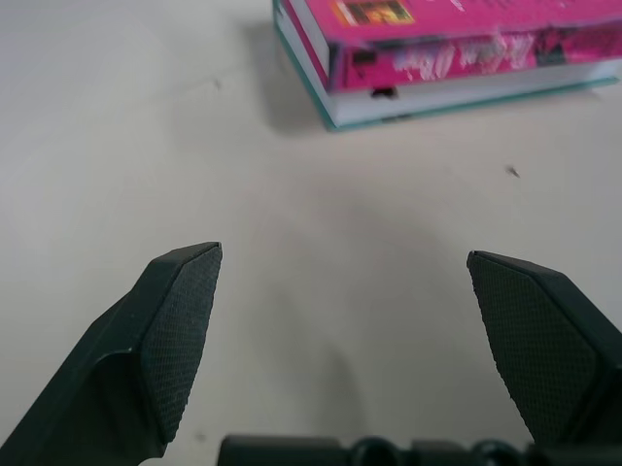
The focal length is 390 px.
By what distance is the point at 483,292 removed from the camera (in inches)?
3.80

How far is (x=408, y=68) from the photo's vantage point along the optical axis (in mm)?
220

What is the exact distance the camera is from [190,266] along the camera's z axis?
0.263 ft

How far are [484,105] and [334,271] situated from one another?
16.9cm

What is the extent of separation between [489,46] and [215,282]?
219 mm

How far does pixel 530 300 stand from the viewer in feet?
0.249

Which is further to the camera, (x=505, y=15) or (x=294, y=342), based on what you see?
(x=505, y=15)

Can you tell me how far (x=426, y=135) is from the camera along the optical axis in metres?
0.235

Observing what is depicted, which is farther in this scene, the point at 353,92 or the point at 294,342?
the point at 353,92

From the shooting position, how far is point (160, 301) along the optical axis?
0.220 feet

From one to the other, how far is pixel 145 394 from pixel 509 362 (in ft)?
0.239

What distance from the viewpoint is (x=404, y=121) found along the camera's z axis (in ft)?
0.796

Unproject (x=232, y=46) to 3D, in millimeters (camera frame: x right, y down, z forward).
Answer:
(-62, -149, 301)

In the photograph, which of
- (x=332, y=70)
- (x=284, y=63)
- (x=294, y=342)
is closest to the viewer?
(x=294, y=342)

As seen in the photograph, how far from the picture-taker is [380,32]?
20.6 centimetres

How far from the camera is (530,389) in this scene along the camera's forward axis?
2.93 inches

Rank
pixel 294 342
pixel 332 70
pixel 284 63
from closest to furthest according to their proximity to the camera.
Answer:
pixel 294 342 < pixel 332 70 < pixel 284 63

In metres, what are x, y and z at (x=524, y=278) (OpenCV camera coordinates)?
(0.044, 0.009, 0.078)

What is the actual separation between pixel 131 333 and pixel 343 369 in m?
0.099

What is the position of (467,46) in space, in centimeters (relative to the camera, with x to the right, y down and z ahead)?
(9.2, -11.0, 22.1)

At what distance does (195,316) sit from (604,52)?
1.022 ft
